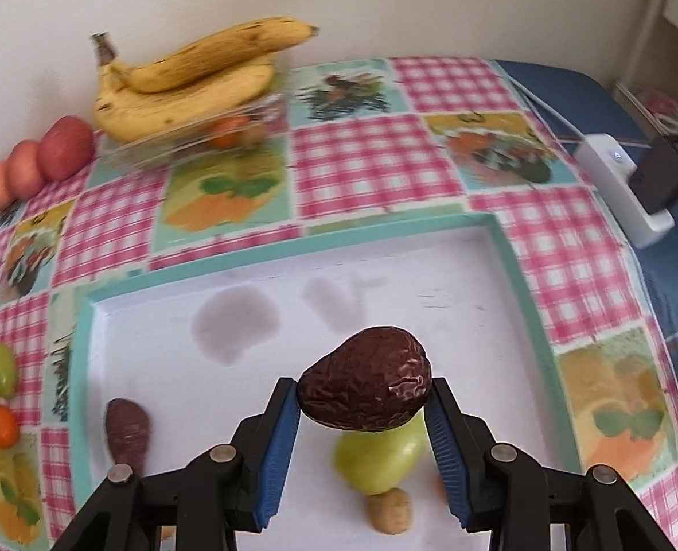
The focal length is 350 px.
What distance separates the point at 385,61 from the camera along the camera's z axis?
0.36 m

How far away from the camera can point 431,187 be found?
0.828ft

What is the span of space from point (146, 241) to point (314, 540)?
0.803ft

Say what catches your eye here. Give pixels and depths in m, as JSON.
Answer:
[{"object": "small tan fruit", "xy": [389, 511], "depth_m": 0.140}, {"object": "tray", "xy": [303, 276], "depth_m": 0.228}, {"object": "dark wrinkled avocado", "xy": [366, 388], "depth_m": 0.100}, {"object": "brown fruit", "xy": [128, 434], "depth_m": 0.162}, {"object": "power strip", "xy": [624, 193], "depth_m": 0.225}, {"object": "green fruit", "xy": [378, 460], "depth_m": 0.141}]

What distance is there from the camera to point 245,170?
0.28 meters

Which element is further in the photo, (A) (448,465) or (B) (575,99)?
(B) (575,99)

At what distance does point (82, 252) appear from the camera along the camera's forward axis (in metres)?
0.26

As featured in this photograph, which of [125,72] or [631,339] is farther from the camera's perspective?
[125,72]

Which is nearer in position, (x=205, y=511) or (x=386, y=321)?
(x=205, y=511)

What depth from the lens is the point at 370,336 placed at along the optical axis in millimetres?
111

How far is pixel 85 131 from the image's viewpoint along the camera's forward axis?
31.5 cm

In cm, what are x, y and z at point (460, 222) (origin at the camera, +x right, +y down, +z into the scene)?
(7.6, -3.4, 21.3)

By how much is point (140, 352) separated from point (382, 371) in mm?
189

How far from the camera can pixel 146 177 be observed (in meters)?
0.30

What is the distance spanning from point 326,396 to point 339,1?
0.40m

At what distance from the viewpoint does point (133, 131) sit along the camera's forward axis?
243mm

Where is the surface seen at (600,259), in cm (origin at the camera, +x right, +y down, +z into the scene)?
(20.1, -1.6, 21.7)

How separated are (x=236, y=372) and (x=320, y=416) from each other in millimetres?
112
